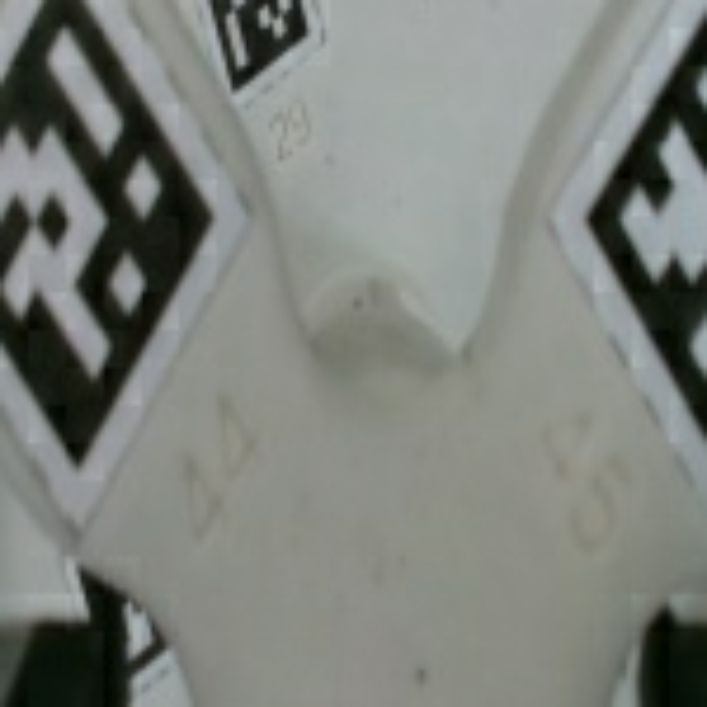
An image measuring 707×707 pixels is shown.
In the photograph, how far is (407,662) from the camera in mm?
70

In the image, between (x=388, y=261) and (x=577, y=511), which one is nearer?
(x=577, y=511)

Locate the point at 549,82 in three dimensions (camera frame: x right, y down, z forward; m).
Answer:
(0.046, -0.036, 0.176)

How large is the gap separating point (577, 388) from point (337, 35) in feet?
0.394

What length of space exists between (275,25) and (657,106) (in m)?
0.121

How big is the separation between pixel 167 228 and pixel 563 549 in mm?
38

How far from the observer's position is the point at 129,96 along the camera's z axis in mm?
62

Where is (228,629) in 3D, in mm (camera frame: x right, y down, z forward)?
(-11, 14, 66)

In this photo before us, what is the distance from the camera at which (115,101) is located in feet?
0.202

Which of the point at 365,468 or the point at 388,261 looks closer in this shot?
the point at 365,468

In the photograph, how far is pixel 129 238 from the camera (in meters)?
0.063

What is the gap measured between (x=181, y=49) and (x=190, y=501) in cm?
2.2

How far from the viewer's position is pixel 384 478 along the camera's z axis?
2.59 inches

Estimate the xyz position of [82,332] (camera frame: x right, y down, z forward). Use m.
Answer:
(-0.023, -0.001, 0.063)

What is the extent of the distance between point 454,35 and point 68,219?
0.127m

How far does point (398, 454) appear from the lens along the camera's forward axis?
0.066 m

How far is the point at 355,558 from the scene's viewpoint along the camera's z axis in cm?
6.6

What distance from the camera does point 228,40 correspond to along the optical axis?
0.570 feet

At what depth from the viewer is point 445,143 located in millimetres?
177

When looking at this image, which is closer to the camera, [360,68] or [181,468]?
[181,468]
